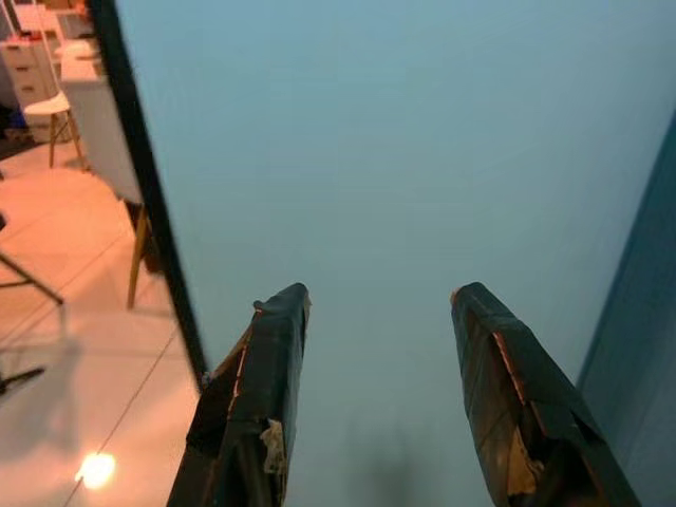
closest to cam between the spot at (303, 185) and the spot at (245, 39)?
Answer:
the spot at (245, 39)
closest to cam between the spot at (381, 207) and the spot at (531, 466)?
Answer:
the spot at (531, 466)
Find the depth of the spot at (389, 145).
Answer:
around 326mm
Find the distance between the spot at (381, 207) and the spot at (402, 188).
Answer:
around 23mm
What's the distance to the spot at (164, 123) from the camera position?
Answer:
around 334mm
what is distance of the spot at (402, 188) to the camera
Answer:
around 343mm
